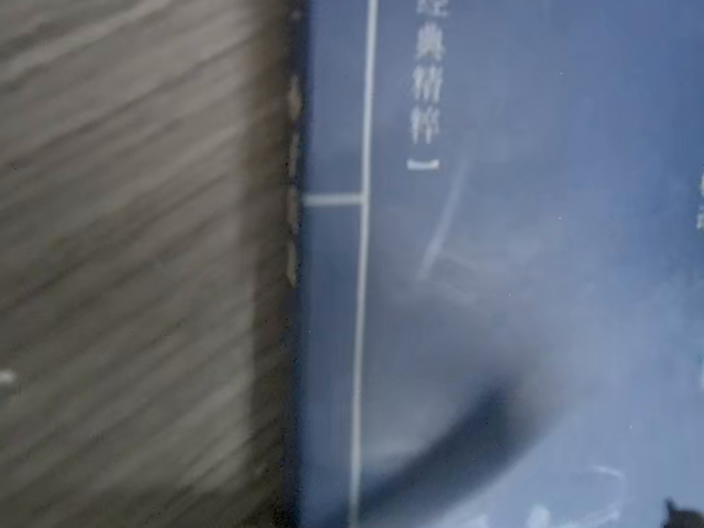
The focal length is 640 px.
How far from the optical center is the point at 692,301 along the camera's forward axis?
114mm

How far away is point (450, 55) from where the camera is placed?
83mm

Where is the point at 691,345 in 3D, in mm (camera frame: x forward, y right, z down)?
(118, 67, 15)

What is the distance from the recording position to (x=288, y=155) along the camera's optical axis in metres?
0.09

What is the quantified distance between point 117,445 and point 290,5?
0.06m

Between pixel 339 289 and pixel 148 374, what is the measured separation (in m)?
0.03

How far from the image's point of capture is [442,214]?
90mm

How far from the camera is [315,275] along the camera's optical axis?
87 millimetres

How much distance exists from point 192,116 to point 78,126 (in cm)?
1.2

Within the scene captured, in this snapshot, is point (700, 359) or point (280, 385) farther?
point (700, 359)

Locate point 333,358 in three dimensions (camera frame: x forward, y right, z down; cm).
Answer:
(9.2, -0.2, 1.2)

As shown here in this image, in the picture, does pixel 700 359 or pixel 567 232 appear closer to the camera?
pixel 567 232

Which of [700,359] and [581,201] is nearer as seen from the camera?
[581,201]

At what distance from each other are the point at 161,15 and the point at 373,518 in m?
0.07

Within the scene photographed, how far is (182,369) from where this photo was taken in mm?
94

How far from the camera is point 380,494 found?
3.94 inches

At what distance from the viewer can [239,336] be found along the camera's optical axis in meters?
0.10

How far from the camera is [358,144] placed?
83mm

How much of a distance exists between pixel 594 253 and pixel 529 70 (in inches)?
1.26

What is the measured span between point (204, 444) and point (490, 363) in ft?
0.14

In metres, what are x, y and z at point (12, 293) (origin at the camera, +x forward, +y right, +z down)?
(0.083, -0.038, 0.002)
